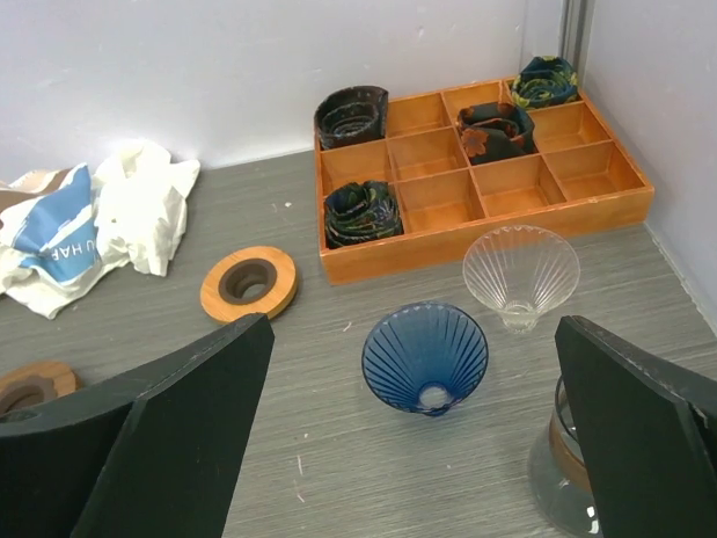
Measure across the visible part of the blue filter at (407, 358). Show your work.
Physical span ≈ 9.4 cm
Opposite edges: (363, 358), (487, 358)
Apparent span = 487 − 363 = 124 px
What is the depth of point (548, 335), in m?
0.466
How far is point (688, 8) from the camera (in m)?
0.432
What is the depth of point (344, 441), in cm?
42.2
